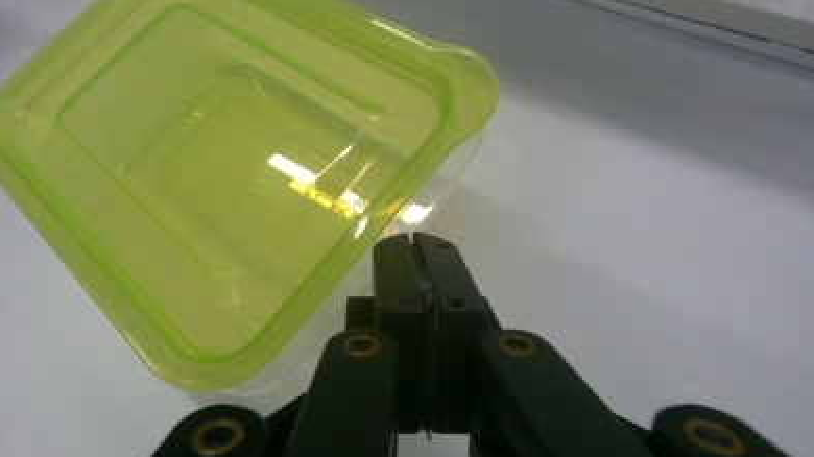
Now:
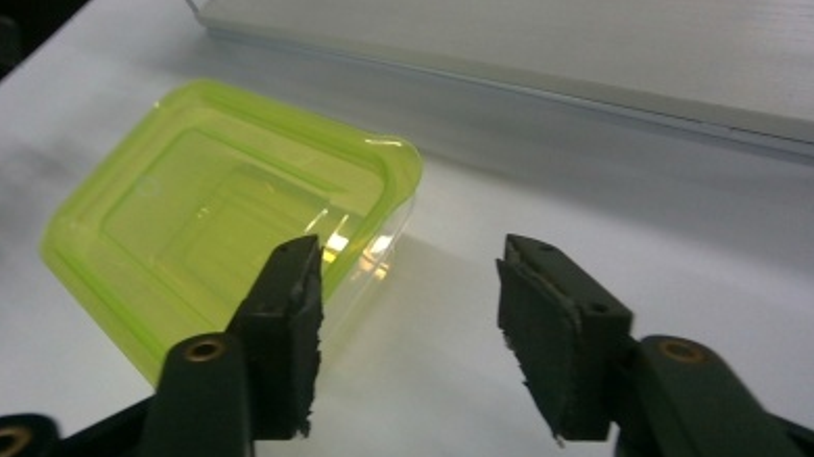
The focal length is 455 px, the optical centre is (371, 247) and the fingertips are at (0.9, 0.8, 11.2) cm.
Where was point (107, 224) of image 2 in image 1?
[64, 117]
